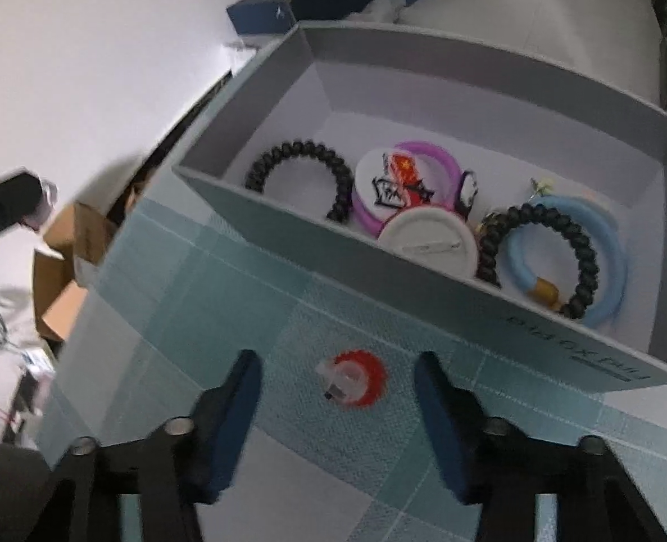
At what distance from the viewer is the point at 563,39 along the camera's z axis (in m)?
0.73

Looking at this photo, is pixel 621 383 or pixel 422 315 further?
pixel 422 315

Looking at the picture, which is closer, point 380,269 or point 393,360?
point 380,269

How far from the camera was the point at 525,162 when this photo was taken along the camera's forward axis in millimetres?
144

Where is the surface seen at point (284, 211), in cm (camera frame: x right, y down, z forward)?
(-1.4, -1.7, 9.6)

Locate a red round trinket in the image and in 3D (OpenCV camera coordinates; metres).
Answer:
(352, 377), at (0.007, 0.039, 0.124)

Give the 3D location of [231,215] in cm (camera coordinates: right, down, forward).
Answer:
(-4.2, -2.3, 13.8)

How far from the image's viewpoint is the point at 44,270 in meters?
0.62

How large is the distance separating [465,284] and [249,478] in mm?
123

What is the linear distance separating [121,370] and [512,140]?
0.24 metres

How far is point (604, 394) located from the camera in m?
0.10

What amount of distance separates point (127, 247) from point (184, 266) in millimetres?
58

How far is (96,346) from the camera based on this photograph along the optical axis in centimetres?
17.6

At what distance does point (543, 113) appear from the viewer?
4.53 inches

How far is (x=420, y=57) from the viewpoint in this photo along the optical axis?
0.414ft

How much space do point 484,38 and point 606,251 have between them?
1.02 m

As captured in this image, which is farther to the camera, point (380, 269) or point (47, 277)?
point (47, 277)

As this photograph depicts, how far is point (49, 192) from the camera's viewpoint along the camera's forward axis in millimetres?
104
